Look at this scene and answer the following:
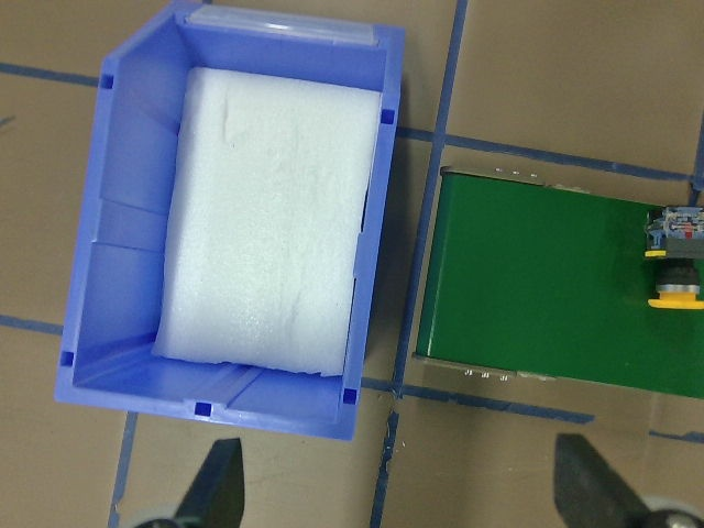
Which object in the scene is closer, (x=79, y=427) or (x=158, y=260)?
(x=158, y=260)

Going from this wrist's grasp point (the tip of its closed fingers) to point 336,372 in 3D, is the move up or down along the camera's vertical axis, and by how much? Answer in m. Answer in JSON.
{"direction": "down", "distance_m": 0.035}

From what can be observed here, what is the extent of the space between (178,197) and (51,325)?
6.94 inches

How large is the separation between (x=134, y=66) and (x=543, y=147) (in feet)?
1.159

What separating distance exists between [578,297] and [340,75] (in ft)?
0.886

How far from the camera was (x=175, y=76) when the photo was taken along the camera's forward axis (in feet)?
1.411

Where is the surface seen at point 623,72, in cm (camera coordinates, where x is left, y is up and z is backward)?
(-25.1, 18.2, -47.7)

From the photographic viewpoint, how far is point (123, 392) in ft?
1.114

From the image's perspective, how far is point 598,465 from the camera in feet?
0.407

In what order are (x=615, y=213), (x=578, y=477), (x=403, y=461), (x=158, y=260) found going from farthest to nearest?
(x=403, y=461) > (x=158, y=260) > (x=615, y=213) > (x=578, y=477)

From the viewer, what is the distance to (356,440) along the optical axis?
0.473 m

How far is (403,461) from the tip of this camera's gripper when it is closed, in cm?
33.7

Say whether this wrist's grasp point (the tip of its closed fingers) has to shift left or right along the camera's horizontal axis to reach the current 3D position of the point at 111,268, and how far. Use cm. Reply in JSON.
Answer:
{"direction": "left", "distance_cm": 18.9}

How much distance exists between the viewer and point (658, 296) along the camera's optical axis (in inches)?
15.77

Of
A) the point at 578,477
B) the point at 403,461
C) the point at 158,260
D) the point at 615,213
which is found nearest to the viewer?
the point at 578,477

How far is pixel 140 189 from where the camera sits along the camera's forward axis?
39.4 centimetres

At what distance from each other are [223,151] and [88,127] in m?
0.142

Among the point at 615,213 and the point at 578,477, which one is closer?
the point at 578,477

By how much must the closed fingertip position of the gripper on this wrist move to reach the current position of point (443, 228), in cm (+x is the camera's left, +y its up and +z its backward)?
(-5.8, 8.8, -24.5)

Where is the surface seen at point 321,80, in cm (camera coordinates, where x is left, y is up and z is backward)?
(2.9, 16.4, -45.0)

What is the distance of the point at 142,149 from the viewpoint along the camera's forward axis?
0.392 m

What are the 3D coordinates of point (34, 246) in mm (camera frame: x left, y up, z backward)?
(301, 18, -478)

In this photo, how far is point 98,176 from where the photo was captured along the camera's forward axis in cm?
34.1

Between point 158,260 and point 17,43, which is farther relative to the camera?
point 17,43

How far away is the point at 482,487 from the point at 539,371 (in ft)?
0.474

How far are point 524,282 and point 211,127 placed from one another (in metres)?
0.297

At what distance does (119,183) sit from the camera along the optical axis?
1.195 ft
